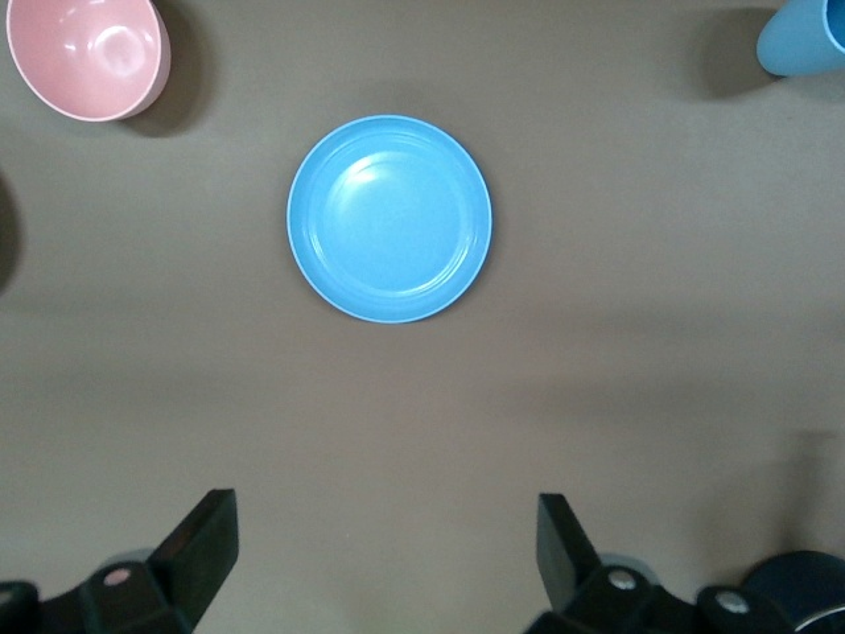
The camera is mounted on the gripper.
Question: need to line up on the blue plate at column 391, row 218, how much each way
(in inches) A rough figure will do. Answer in JSON. Count right and down as positive.
Answer: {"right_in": -1, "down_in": -5}

Question: How far forward, along the gripper's axis, is the blue plate at column 391, row 218 from the tips of the jaws (inches)? A rough figure will do. Answer in JSON.
Answer: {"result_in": 14}

